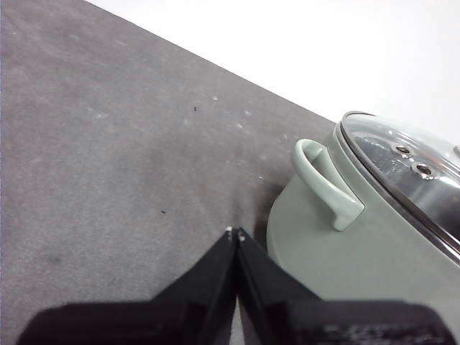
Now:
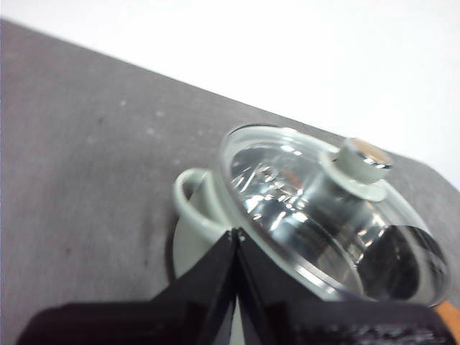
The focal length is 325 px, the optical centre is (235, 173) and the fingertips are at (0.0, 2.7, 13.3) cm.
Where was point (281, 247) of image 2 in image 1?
[431, 222]
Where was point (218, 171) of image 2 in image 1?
[337, 146]
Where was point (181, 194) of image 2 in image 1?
[304, 156]
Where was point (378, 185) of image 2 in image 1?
out of view
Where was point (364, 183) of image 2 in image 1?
out of view
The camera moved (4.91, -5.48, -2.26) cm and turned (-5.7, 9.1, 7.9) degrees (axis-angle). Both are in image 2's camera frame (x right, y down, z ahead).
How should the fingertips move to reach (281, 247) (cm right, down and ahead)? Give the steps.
Match in image 1: (431, 222)
Lens distortion: small
Without the rotation = (431, 222) rotated by (5.7, -9.1, -7.9) degrees = (368, 165)
Disparity in x = 368 − 281 = 87 px
Pixels from centre = 368 − 235 = 133 px
Depth = (focal length × move right − pixels from centre × move ahead) / disparity = (325 × 4.91 − 133 × (-2.26)) / 87 = (1595.75 − (-300.58)) / 87 = 1896.33 / 87 = 21.8 cm
Right of the camera = (x − centre x) × depth / focal length = (281 − 235) × 21.8 / 325 = 3.1 cm
Down from the camera = (y − centre y) × depth / focal length = (247 − 173) × 21.8 / 325 = 5.0 cm
From the fingertips = (right, down, depth) − fingertips = (3.1, 5.0, 21.8) − (0.0, 2.7, 13.3) = (3.1, 2.3, 8.5) cm
Would the fingertips close on that exact spot? no
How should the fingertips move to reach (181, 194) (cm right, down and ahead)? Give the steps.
Match in image 1: (304, 156)
Lens distortion: small
Without the rotation = (304, 156) rotated by (5.7, -9.1, -7.9) degrees = (247, 118)
Disparity in y = 118 − 194 = -76 px
Pixels from centre = 118 − 173 = -55 px
Depth = (focal length × move down − pixels from centre × move ahead) / disparity = (325 × (-5.48) − (-55) × (-2.26)) / (-76) = (-1781 − 124.3) / (-76) = -1905.3 / (-76) = 25.1 cm
Right of the camera = (x − centre x) × depth / focal length = (181 − 235) × 25.1 / 325 = -4.2 cm
Down from the camera = (y − centre y) × depth / focal length = (194 − 173) × 25.1 / 325 = 1.6 cm
From the fingertips = (right, down, depth) − fingertips = (-4.2, 1.6, 25.1) − (0.0, 2.7, 13.3) = (-4.2, -1.1, 11.8) cm
Would the fingertips close on that exact spot? no
